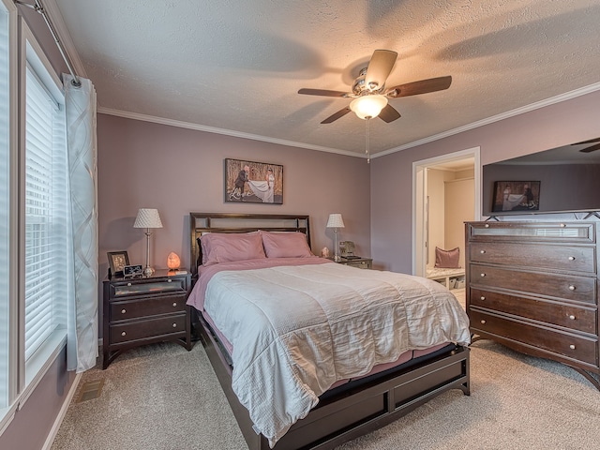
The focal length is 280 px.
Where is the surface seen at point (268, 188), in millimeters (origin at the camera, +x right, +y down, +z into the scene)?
(-461, -530, 4062)

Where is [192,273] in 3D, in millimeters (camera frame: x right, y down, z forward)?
(-1306, 587, 3367)

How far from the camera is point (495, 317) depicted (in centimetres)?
281

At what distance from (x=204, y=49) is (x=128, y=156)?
182 cm

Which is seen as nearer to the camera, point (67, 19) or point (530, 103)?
point (67, 19)

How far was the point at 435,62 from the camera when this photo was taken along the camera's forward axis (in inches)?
87.0

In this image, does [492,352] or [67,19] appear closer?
[67,19]

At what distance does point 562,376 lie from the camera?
7.93 ft

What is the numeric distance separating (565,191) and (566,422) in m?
1.90

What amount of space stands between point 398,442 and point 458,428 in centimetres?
44

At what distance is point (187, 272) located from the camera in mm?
3062

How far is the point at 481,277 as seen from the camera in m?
2.94

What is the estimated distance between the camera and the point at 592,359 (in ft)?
7.16

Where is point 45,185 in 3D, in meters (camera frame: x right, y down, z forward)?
(-1.73, -0.27, 1.88)

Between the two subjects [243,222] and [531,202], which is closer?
[531,202]

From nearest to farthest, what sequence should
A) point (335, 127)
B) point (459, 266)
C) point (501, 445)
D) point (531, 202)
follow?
point (501, 445), point (531, 202), point (335, 127), point (459, 266)

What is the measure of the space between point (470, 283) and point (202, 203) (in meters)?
3.35

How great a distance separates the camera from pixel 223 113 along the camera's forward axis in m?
3.21

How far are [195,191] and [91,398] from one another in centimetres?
232

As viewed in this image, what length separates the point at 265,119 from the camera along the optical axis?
3369 millimetres

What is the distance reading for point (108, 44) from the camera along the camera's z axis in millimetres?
2006

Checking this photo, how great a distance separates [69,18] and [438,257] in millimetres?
6047

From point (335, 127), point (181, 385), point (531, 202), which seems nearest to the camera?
point (181, 385)
